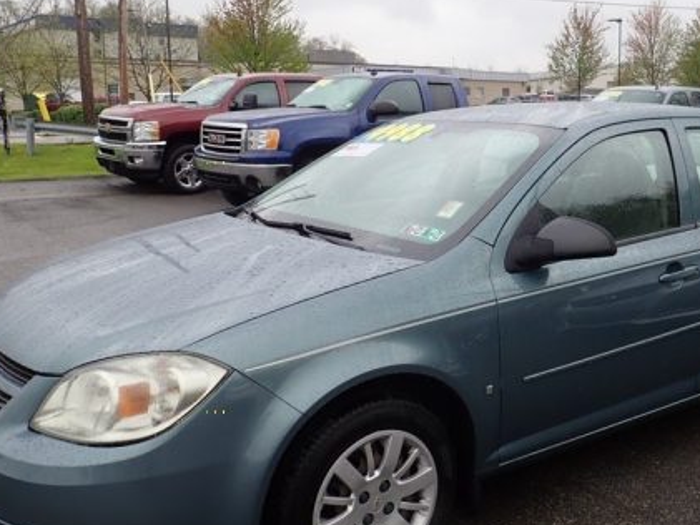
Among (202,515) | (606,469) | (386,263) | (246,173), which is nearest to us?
(202,515)

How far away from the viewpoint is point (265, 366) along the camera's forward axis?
2.20 metres

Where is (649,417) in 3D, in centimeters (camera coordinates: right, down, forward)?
(130, 68, 315)

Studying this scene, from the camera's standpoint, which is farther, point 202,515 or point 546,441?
point 546,441

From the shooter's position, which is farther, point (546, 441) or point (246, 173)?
point (246, 173)

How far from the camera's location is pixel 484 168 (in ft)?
10.0

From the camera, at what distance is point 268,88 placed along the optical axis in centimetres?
1230

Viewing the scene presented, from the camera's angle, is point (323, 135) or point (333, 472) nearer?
point (333, 472)

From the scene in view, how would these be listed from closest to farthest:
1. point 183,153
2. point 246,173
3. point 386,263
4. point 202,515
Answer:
point 202,515, point 386,263, point 246,173, point 183,153

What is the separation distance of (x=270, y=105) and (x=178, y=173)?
1865mm

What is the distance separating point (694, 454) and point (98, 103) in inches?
2239

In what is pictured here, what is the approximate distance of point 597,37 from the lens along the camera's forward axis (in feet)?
132

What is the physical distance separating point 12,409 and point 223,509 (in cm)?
69

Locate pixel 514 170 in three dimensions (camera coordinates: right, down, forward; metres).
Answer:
(0.66, -0.37, 2.92)

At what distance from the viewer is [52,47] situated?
58823mm

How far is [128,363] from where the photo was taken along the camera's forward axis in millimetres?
2202

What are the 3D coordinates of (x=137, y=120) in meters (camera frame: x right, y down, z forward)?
(-3.31, -2.23, 11.71)

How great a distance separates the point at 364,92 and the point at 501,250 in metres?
7.78

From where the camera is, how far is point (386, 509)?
8.13ft

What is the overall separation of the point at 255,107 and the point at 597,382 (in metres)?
9.39

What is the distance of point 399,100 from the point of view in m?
10.2

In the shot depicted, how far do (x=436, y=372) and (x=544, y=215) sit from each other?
81cm

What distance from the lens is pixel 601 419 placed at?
298 centimetres
